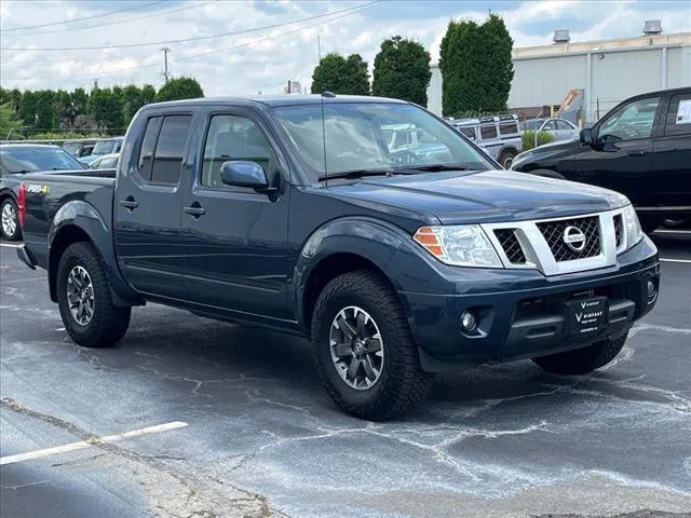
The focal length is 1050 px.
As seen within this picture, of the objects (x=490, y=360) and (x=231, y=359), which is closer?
(x=490, y=360)

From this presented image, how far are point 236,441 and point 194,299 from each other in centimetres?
168

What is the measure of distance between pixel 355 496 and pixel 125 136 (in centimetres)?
427

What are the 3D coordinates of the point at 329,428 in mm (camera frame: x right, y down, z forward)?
(-88, 958, 5891)

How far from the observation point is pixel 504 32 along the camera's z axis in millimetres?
35688

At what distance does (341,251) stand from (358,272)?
15cm

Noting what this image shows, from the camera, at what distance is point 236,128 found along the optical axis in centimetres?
696

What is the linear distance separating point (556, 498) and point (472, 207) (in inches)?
66.0

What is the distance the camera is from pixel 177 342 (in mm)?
8656

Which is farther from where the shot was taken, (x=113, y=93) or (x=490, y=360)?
(x=113, y=93)

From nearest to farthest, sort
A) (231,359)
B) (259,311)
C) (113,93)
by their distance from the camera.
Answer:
(259,311) → (231,359) → (113,93)

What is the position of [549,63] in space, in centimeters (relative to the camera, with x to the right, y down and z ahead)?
(1075, -1035, 5522)

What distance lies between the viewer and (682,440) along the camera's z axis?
5.38 meters

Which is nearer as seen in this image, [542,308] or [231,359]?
[542,308]

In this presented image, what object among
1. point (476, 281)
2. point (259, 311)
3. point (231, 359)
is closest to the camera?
point (476, 281)

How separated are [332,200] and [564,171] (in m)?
7.73

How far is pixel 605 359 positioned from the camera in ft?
22.1

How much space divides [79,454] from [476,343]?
2237 millimetres

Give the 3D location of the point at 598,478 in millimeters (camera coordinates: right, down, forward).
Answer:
(1178, 1022, 4863)

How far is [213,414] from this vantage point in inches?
249

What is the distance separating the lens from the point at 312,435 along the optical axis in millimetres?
5781

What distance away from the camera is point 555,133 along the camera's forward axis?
35.6m

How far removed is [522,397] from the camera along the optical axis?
6367mm
